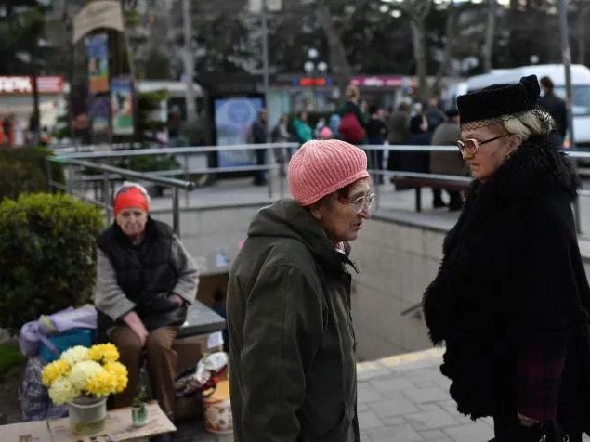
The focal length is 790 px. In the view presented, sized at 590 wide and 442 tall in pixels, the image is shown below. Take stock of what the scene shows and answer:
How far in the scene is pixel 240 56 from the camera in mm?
52484

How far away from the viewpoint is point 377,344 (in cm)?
1055

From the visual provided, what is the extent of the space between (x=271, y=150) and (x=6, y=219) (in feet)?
39.4

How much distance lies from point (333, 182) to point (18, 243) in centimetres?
427

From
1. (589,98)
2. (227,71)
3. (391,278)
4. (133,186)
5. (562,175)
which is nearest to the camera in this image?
(562,175)

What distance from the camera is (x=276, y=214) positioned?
2.42m

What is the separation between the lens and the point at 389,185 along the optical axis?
14985mm

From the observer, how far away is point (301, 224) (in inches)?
93.7

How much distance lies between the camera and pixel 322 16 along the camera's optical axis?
32464mm

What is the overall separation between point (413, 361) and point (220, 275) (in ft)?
20.1

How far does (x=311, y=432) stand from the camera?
7.62 feet

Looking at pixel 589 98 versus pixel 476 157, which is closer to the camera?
pixel 476 157

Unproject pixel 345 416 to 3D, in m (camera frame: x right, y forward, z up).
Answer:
(0.15, 2.40, -0.59)

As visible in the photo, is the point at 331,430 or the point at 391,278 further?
the point at 391,278

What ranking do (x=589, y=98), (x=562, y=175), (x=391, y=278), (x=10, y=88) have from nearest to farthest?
(x=562, y=175) < (x=391, y=278) < (x=589, y=98) < (x=10, y=88)

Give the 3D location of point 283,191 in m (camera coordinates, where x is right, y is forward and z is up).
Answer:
(-0.20, 13.88, 0.51)

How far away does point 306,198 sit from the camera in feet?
8.01

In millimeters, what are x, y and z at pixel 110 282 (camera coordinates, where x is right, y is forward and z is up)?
(-1156, 4962, -386)

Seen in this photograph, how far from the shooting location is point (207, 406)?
4.98 meters

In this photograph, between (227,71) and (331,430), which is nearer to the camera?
(331,430)

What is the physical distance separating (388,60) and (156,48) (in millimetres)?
17238

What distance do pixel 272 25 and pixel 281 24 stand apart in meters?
0.78

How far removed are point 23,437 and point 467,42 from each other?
1963 inches
